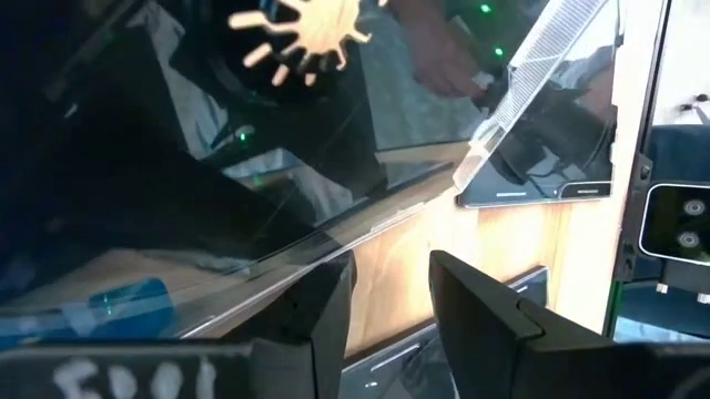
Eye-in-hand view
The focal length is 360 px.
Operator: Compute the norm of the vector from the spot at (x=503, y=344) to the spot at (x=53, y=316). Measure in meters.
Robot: 0.092 meters
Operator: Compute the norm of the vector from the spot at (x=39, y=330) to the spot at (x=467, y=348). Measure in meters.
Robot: 0.092 meters
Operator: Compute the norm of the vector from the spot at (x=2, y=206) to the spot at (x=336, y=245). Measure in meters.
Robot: 0.075 meters
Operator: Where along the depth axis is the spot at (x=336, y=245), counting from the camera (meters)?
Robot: 0.110 meters
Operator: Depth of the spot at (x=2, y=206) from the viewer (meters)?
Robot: 0.068 meters
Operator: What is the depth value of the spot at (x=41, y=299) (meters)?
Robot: 0.074 meters
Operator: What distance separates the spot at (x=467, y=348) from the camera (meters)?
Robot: 0.078 meters
